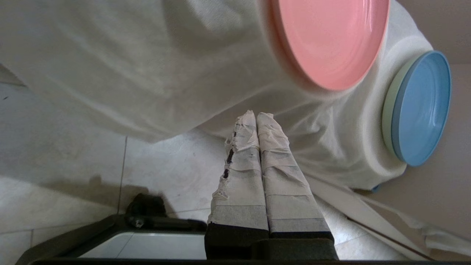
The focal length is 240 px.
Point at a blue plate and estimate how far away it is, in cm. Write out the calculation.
Pixel: (424, 95)
Edges: (406, 162), (437, 51)
Size in the image = √((437 − 406)² + (162 − 51)²) = 115 px
Actual size ≈ 19.2 cm
Depth = focal length × actual size ÷ size in the image = 240 × 19.2 ÷ 115 = 40.1 cm
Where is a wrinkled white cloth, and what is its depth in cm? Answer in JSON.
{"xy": [159, 66], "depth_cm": 24.7}
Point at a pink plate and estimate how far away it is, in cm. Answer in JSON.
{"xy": [331, 29], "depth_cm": 27.0}
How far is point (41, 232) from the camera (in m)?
0.555
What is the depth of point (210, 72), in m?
0.256
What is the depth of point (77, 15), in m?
0.197
